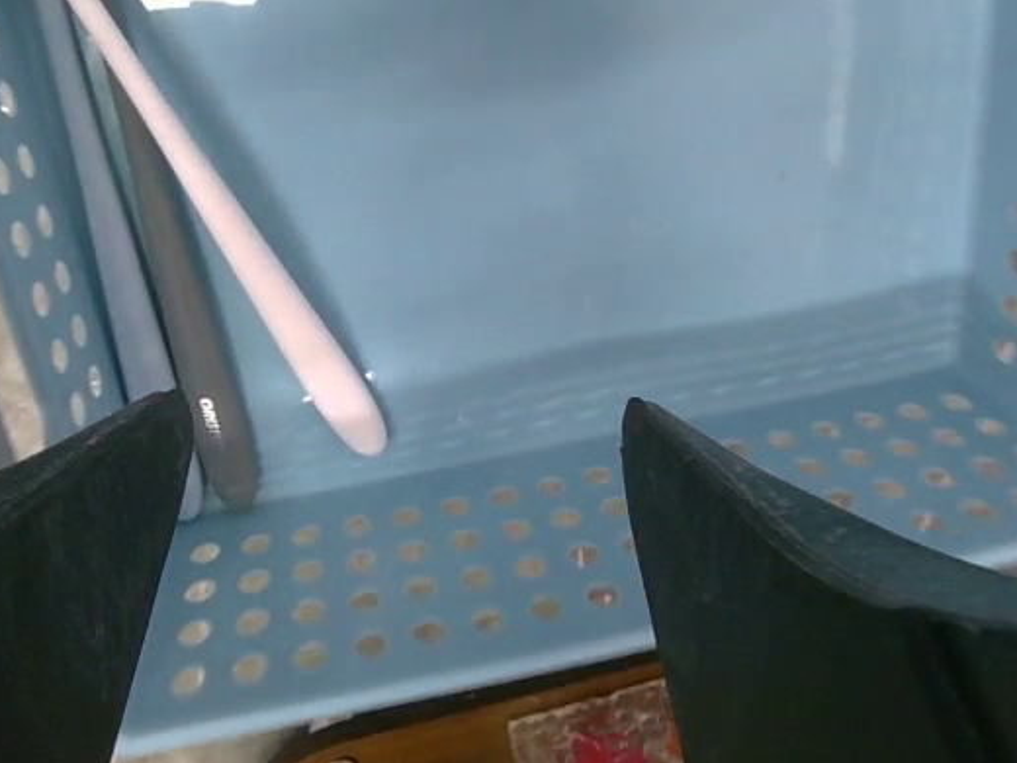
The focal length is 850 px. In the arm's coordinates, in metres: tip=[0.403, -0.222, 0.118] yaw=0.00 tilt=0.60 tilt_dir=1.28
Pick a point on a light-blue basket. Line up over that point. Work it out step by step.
Light-blue basket: pixel (667, 114)
Spot straight below the gripper: (352, 271)
Gap right in the picture ~ 0.091 m
Gap up in the picture ~ 0.044 m
Picture right, in the arm's axes = (cos(yaw), sin(yaw)) = (cos(0.00), sin(0.00)) = (1.000, 0.000)
Picture up, in the arm's axes = (-sin(yaw), cos(yaw)) = (0.000, 1.000)
Move = gap right * picture right + gap up * picture up = 0.091 * (1.000, 0.000) + 0.044 * (0.000, 1.000) = (0.091, 0.044) m
Goal = tip + move = (0.403, -0.222) + (0.091, 0.044) = (0.494, -0.178) m
Length of the move = sqrt(0.091**2 + 0.044**2) = 0.101 m
Lined up before the move (within 0.02 m)? 0.101 >= 0.02, so no
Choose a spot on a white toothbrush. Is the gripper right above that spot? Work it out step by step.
White toothbrush: pixel (333, 384)
Spot straight below the gripper: (352, 271)
Gap right in the picture ~ -0.007 m
Gap up in the picture ~ -0.032 m
Picture right, in the arm's axes = (cos(yaw), sin(yaw)) = (cos(0.00), sin(0.00)) = (1.000, 0.000)
Picture up, in the arm's axes = (-sin(yaw), cos(yaw)) = (0.000, 1.000)
Move = gap right * picture right + gap up * picture up = -0.007 * (1.000, 0.000) + (-0.032) * (0.000, 1.000) = (-0.007, -0.032) m
Goal = tip + move = (0.403, -0.222) + (-0.007, -0.032) = (0.396, -0.254) m
Length of the move = sqrt((-0.007)**2 + (-0.032)**2) = 0.033 m
Lined up (within 0.02 m)? 0.033 >= 0.02, so no
